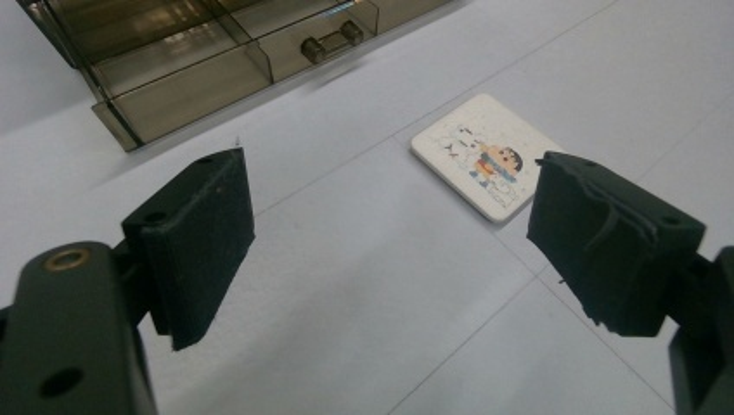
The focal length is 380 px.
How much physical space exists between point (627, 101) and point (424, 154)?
0.13 meters

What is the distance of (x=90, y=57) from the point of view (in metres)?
0.20

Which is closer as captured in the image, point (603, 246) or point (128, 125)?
point (603, 246)

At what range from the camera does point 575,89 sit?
0.21 meters

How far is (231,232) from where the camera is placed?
9.2 cm

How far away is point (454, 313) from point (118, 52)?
0.725 feet

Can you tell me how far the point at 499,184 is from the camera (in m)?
0.17

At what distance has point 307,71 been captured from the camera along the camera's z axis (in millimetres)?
208

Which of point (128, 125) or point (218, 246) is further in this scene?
point (128, 125)

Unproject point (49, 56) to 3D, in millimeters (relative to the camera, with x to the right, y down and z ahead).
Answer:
(-175, -84, 205)

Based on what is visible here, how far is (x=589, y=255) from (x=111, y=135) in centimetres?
20.4

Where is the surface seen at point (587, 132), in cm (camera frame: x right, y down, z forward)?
(11.4, -3.9, 19.4)

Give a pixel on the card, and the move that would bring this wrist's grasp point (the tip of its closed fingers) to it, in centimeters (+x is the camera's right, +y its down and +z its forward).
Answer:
(483, 156), offset (5.0, -2.0, 7.0)

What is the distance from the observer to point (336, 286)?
14.7 cm

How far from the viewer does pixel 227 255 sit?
0.294ft

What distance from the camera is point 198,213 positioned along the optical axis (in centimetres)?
7.7

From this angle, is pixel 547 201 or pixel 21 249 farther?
pixel 21 249

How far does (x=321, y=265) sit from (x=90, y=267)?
92 millimetres
